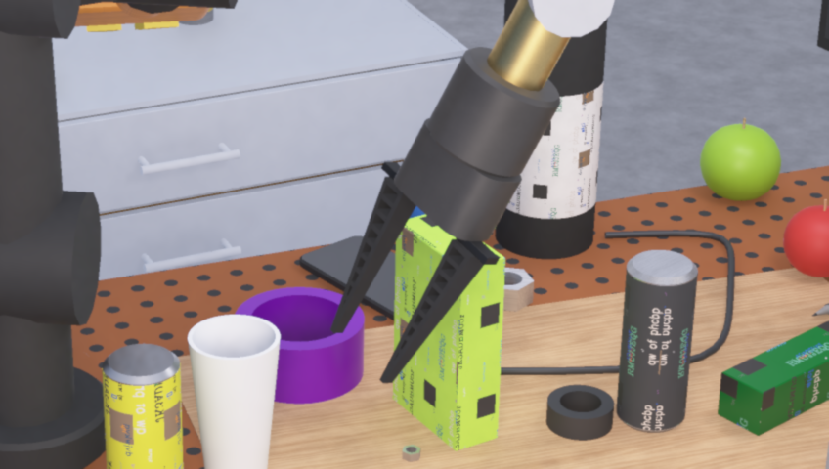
- the depth at the cup at pixel x=235, y=389?
1: 1.62m
2: 3.18m
3: 2.27m
4: 1.16m
- 1: 1.62m
- Distance of the point at x=494, y=240 from the lens?
1: 2.03m
2: 3.85m
3: 0.56m
4: 1.07m
- 1: 2.03m
- Camera distance of the point at x=638, y=332?
1: 1.70m
2: 2.86m
- 1: 1.70m
- How far away from the viewer does the can at pixel x=656, y=340 sit?
1: 0.79m
2: 1.70m
- 2: 1.70m
- How far would I have to move to get from the can at pixel x=656, y=340 to the point at x=87, y=269 in a straight line?
1: 0.42m
2: 0.67m
3: 0.27m
4: 0.17m
- 1: 0.42m
- I'd like to know the distance between the cup at pixel x=235, y=389 and the nut at pixel x=411, y=453.
1: 0.08m
2: 0.04m
3: 0.31m
4: 0.15m
- 4: 0.15m
